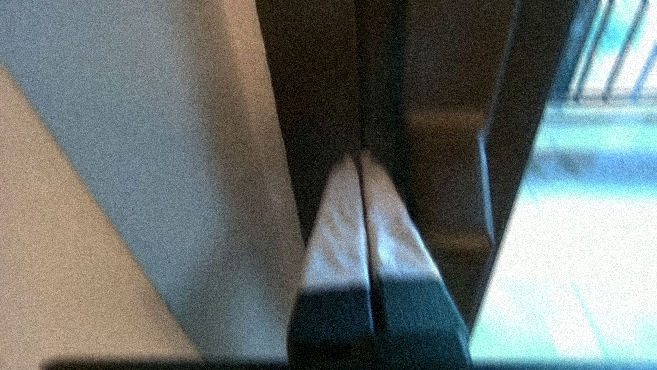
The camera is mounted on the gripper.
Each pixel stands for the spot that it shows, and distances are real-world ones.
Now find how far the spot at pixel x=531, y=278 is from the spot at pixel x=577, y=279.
Approx. 0.16 m.
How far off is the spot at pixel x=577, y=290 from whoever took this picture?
Approx. 1.26 m.
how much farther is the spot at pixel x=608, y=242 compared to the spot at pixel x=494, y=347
Approx. 0.25 m.
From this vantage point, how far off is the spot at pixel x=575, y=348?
Approx. 1.10 m.
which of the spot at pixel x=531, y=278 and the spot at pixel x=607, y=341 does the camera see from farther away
The spot at pixel x=531, y=278.
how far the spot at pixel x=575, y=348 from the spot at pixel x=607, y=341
Approx. 0.11 m.
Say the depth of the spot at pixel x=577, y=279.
Approx. 1.30 m.
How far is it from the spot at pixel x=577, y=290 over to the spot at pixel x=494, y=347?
Approx. 0.43 m.
